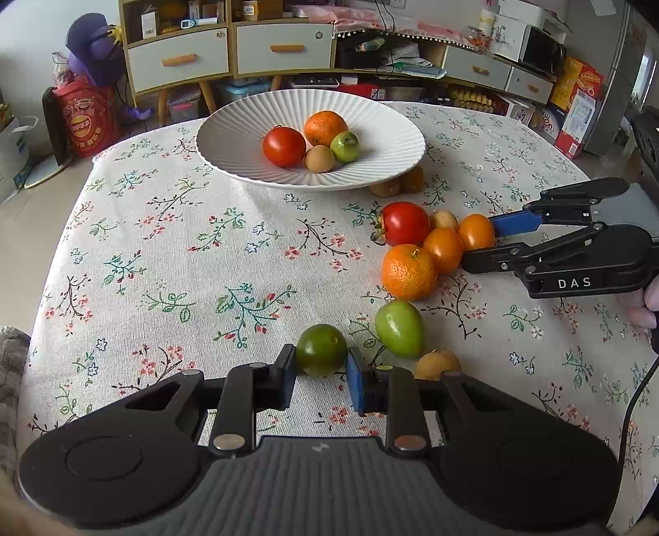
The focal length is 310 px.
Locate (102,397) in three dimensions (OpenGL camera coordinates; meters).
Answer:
(-0.128, -0.068, -0.138)

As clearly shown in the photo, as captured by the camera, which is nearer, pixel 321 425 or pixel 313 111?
pixel 321 425

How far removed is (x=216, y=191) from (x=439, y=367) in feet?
0.730

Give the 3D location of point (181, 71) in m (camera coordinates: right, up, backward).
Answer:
(-0.487, 0.741, -0.808)

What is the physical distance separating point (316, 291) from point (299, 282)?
0.043 feet

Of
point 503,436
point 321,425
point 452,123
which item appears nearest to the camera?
point 503,436

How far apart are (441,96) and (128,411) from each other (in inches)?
60.74

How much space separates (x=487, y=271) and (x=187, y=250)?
21.5 centimetres

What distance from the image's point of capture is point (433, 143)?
339mm

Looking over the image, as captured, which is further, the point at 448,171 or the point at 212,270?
the point at 448,171

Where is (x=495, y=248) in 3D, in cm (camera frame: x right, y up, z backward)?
(11.7, 2.3, -18.2)

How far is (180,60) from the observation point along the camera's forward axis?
0.771m

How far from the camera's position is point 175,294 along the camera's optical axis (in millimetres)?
186

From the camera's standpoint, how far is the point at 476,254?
0.194 meters

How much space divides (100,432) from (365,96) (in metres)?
1.377

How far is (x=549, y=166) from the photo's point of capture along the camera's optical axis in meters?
0.361

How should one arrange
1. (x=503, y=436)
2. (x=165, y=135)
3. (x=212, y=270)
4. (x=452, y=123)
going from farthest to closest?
(x=452, y=123), (x=165, y=135), (x=212, y=270), (x=503, y=436)

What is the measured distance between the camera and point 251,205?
0.785 ft

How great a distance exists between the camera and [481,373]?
16.3cm

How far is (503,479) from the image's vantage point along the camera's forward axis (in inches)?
1.67

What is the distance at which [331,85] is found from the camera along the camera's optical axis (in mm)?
1024

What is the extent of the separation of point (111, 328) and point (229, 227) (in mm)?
115

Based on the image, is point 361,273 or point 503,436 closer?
point 503,436
